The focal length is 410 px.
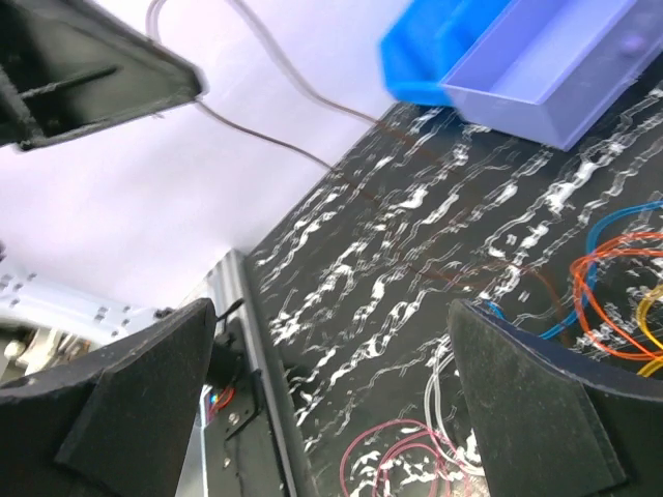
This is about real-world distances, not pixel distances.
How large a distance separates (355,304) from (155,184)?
0.46m

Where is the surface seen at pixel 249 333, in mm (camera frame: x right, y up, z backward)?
(-136, -128, -639)

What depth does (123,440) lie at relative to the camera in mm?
84

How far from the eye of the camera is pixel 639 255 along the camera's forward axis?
1.094 feet

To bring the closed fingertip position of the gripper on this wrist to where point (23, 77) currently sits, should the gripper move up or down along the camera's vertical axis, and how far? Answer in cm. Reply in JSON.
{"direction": "up", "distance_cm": 10.2}

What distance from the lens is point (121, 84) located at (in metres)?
0.19

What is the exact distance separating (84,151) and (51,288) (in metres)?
0.31

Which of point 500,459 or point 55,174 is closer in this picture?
point 500,459

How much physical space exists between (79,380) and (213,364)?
53.2cm

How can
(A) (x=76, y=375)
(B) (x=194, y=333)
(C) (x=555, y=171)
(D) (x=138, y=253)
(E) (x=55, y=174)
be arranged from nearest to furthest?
1. (A) (x=76, y=375)
2. (B) (x=194, y=333)
3. (C) (x=555, y=171)
4. (E) (x=55, y=174)
5. (D) (x=138, y=253)

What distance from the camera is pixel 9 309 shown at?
0.44m

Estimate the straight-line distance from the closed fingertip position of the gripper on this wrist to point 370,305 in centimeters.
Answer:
36.5

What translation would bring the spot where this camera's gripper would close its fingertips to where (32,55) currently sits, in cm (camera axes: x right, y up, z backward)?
(-13.6, 10.9, -3.3)

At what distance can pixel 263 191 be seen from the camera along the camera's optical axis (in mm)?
808

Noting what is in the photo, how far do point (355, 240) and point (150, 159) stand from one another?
0.40 metres

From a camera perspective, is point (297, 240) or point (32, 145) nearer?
point (32, 145)

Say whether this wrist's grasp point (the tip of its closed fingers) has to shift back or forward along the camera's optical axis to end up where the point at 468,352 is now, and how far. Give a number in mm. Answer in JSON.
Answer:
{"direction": "back", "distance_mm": 22}

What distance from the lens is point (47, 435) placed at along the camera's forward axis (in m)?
0.06

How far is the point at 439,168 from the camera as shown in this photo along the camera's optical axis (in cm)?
55.4

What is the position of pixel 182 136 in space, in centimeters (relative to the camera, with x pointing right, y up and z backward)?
(-26.9, 20.5, -71.0)

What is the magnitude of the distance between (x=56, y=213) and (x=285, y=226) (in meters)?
0.41

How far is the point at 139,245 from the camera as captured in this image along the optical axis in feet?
2.61

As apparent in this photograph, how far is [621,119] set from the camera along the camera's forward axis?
0.41 meters

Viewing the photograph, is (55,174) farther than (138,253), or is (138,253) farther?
(138,253)

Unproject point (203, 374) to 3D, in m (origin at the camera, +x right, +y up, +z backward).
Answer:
(-0.044, -0.040, -0.134)

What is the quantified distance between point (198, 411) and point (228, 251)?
1.126 ft

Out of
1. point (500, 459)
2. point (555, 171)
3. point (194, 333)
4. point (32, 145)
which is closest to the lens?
point (500, 459)
